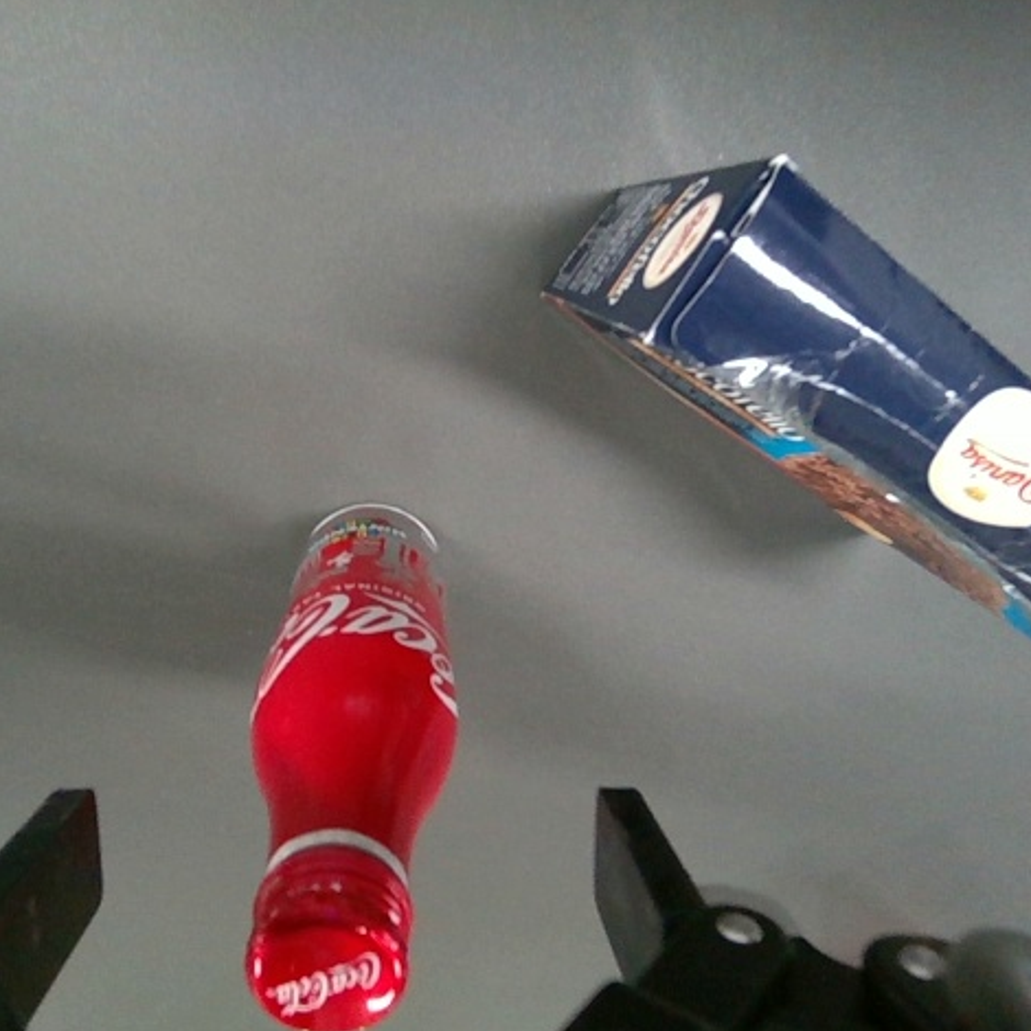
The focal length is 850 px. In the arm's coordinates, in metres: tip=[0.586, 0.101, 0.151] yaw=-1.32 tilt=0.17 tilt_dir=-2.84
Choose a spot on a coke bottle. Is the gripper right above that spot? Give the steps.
Coke bottle: pixel (354, 698)
Spot straight below the gripper: (346, 710)
Error right in the image ~ 0.001 m
Error up in the image ~ 0.000 m
Image right, in the arm's axes = (cos(yaw), sin(yaw)) = (cos(-1.32), sin(-1.32)) = (0.248, -0.969)
Image up, in the arm's axes = (-sin(yaw), cos(yaw)) = (0.969, 0.248)
Move = error right * image right + error up * image up = 0.001 * (0.248, -0.969) + 0.000 * (0.969, 0.248) = (0.000, -0.001) m
Goal = tip + move = (0.586, 0.101) + (0.000, -0.001) = (0.586, 0.100) m
Length of the move = sqrt(0.000**2 + (-0.001)**2) = 0.001 m
Lined up (within 0.02 m)? 0.001 < 0.02, so yes
